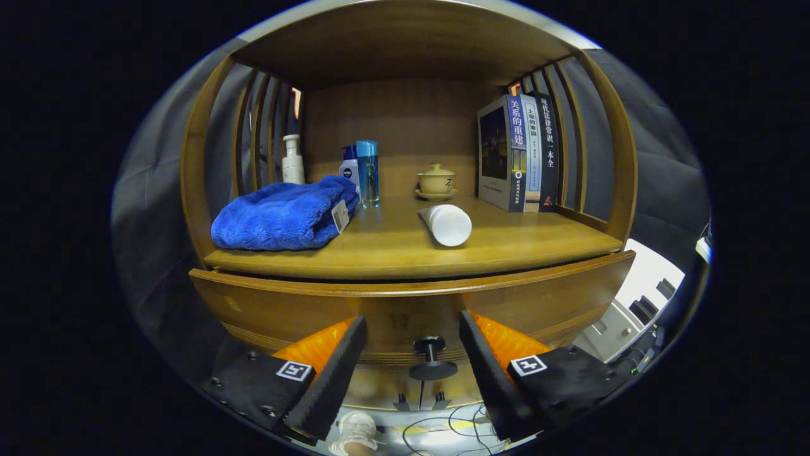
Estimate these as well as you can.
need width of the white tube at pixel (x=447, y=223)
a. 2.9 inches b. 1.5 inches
b.
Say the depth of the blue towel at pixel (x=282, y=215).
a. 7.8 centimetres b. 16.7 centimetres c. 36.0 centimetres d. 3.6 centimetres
b.
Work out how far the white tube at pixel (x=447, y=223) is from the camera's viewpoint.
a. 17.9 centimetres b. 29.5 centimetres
a.
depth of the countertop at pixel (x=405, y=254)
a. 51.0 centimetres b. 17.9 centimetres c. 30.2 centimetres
b.
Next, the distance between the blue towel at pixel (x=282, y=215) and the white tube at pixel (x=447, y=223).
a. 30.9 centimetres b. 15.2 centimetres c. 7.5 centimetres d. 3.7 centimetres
b.
